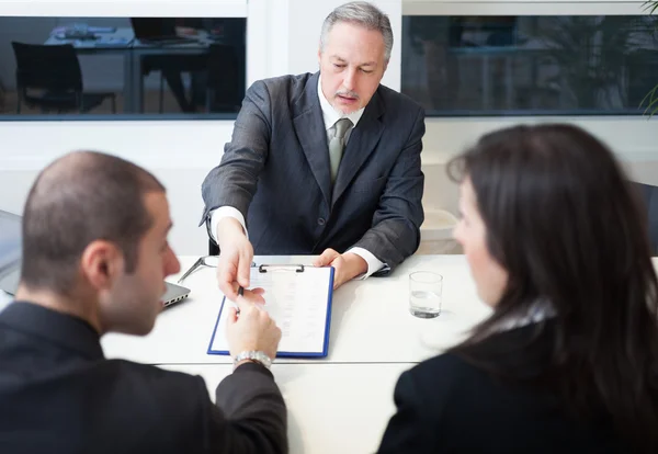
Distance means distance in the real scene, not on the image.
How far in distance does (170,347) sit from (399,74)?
6.09ft

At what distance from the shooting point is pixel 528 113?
3596mm

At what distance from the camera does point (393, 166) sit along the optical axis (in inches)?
93.7

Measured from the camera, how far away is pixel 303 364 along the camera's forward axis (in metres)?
1.50

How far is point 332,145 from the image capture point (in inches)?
94.0

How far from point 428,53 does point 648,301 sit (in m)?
2.64

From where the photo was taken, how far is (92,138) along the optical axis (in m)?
3.35

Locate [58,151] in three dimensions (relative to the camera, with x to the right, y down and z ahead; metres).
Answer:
(-1.24, -0.34, 3.35)

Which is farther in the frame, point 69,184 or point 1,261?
point 1,261

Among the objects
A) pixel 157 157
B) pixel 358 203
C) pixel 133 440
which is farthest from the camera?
pixel 157 157

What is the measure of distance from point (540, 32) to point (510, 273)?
9.34 feet

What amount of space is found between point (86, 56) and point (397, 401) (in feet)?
9.43

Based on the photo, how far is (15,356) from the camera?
90 centimetres

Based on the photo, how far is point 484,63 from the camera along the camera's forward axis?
11.7 feet

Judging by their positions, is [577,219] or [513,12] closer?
[577,219]

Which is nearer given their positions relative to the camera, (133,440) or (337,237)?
(133,440)

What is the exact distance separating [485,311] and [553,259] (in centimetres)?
89

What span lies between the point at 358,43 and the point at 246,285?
0.88m

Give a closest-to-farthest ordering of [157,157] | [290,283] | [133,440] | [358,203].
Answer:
1. [133,440]
2. [290,283]
3. [358,203]
4. [157,157]

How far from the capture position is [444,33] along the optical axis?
3443mm

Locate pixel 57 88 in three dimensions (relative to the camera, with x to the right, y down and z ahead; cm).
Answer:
(-126, -64, 338)

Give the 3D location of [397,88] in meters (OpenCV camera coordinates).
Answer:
(0.29, -0.58, 3.07)

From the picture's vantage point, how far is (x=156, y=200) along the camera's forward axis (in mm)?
1057
